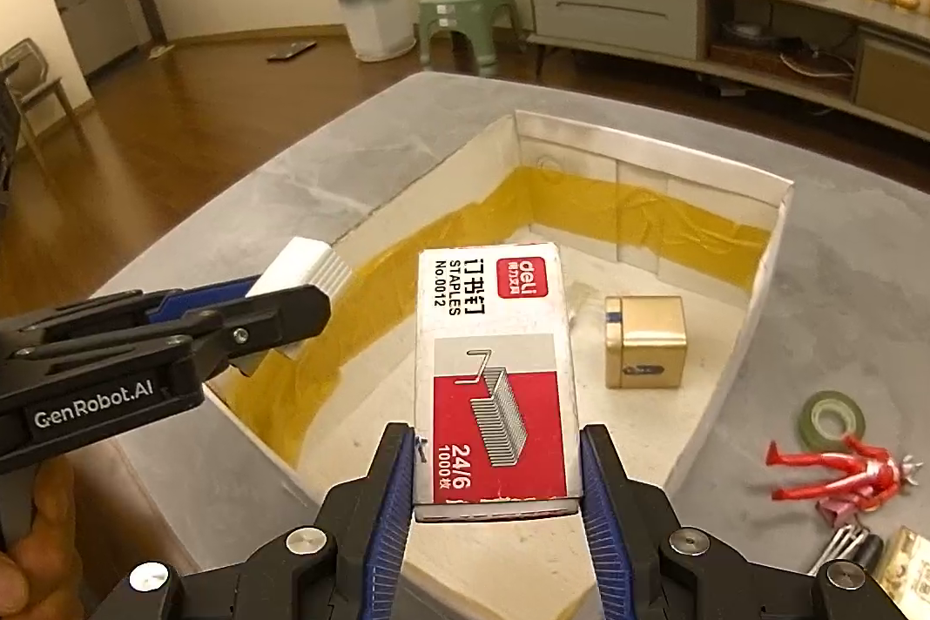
1. How wide do my fingers need to spread to hold the gold carton @ (645,330), in millimeters? Answer in JSON.
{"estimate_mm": 52}
